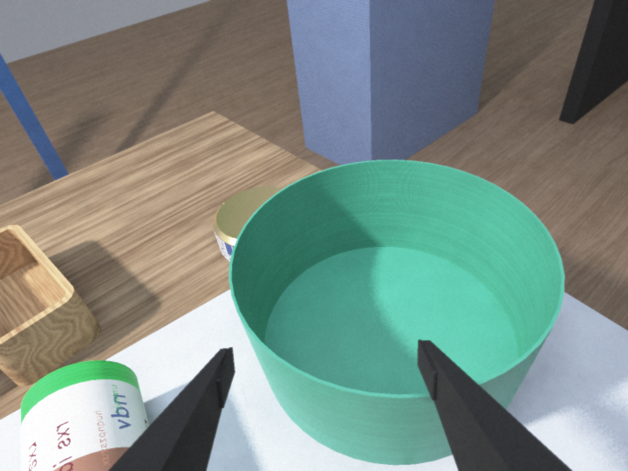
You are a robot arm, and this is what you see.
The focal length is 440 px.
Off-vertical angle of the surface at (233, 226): 90°
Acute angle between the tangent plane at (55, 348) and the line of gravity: 0°
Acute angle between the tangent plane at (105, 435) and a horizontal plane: 34°
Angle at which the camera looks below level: 42°
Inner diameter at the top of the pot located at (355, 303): 7.5in
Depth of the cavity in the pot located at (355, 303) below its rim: 3.4in
